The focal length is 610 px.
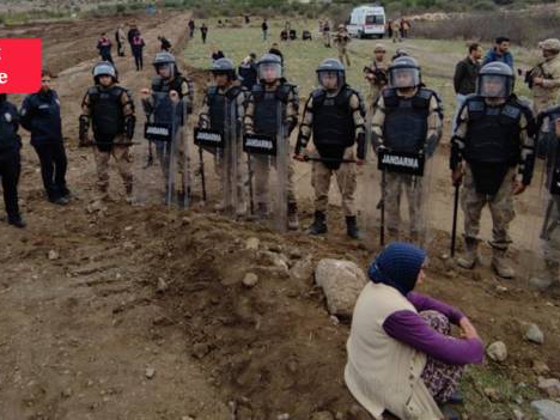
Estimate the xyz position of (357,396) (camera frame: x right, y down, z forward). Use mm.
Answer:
(464, 1120, 3637)

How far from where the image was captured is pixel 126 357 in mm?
5110

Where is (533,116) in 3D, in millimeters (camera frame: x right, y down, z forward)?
(2466, -910, 5805)

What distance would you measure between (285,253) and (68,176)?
567 cm

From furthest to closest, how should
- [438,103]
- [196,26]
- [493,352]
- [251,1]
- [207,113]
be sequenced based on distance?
[251,1] → [196,26] → [207,113] → [438,103] → [493,352]

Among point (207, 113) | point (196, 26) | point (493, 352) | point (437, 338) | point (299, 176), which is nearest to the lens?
point (437, 338)

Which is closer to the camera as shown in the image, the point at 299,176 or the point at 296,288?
the point at 296,288

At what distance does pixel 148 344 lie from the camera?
5285 mm

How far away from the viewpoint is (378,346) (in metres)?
3.32

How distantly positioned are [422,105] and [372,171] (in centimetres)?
99

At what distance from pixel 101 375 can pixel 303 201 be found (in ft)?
16.0

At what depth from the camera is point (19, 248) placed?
7.37m

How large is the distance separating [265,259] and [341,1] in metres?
76.4

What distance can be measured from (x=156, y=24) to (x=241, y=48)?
18029 millimetres

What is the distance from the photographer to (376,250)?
270 inches

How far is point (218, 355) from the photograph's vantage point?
4.98 meters

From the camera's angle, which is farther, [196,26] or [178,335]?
[196,26]

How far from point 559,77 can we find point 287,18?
56.3m

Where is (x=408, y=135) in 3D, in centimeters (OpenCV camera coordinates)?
(137, -79, 640)

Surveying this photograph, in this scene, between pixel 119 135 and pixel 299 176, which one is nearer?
pixel 119 135

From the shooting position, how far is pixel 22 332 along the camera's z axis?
18.2 feet

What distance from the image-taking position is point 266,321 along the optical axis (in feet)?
16.6

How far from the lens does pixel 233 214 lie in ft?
27.1
